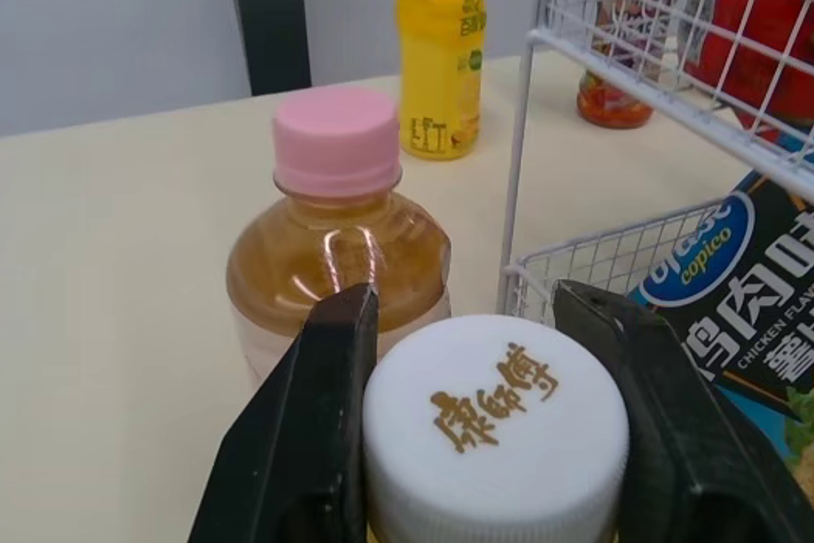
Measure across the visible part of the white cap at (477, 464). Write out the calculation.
True size ≈ 2.8 cm
Edges: (368, 464), (625, 464)
Apparent size = 625 - 368 = 257 px
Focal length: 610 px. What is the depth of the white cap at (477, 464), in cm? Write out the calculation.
Depth = focal length · true size / apparent size = 610 · 2.8 / 257 = 6.6 cm
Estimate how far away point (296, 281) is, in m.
0.146
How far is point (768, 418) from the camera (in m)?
0.182
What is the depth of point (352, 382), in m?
0.070
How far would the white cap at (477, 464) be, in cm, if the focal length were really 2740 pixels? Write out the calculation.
Depth = focal length · true size / apparent size = 2740 · 2.8 / 257 = 29.9 cm
